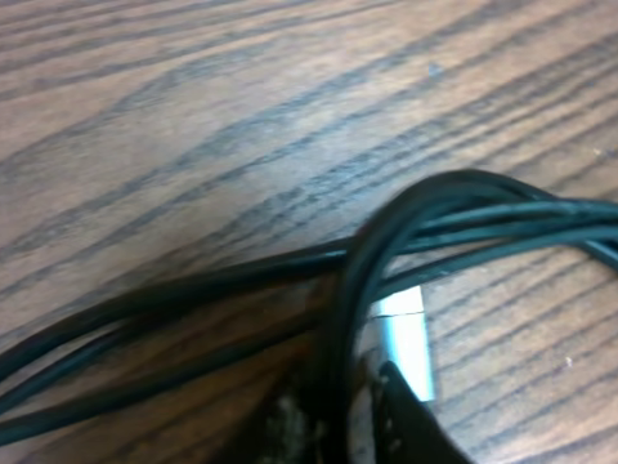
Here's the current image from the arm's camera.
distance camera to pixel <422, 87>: 4.4 inches
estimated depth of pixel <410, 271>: 4.1 inches
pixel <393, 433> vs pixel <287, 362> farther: Pixel <287, 362>
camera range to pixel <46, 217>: 4.0 inches
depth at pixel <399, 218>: 4.1 inches
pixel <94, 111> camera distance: 4.1 inches
